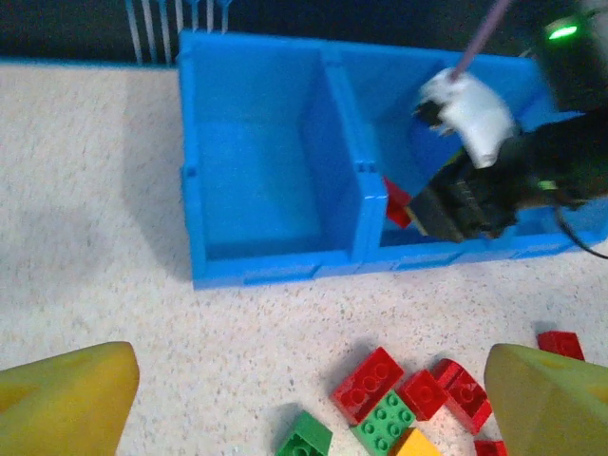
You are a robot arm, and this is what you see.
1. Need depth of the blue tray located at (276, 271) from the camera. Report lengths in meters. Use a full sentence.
The blue tray located at (276, 271) sits 0.325 m from the camera.
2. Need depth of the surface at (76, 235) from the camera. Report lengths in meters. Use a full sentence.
The surface at (76, 235) sits 0.354 m from the camera.
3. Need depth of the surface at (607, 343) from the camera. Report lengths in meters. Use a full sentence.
The surface at (607, 343) sits 0.422 m from the camera.
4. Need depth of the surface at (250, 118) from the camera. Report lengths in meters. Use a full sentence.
The surface at (250, 118) sits 0.455 m from the camera.
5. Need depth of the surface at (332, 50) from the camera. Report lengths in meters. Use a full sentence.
The surface at (332, 50) sits 0.393 m from the camera.
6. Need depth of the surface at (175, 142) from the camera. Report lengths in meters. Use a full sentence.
The surface at (175, 142) sits 0.430 m from the camera.
